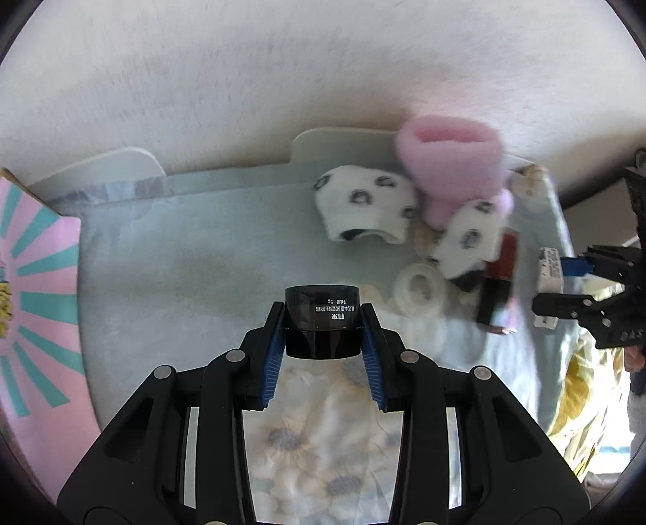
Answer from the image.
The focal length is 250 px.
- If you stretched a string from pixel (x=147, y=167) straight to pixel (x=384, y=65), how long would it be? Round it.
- 0.20m
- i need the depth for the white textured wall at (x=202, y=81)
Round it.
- 0.12m
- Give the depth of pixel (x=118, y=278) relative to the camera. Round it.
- 0.14m
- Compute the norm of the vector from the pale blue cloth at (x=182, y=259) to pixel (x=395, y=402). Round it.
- 0.16m
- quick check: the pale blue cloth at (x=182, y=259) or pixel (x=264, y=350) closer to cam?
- pixel (x=264, y=350)
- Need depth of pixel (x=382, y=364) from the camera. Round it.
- 0.08m
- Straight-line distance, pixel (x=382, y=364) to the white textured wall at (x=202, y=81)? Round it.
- 0.18m
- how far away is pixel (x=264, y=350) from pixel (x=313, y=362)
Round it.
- 0.08m
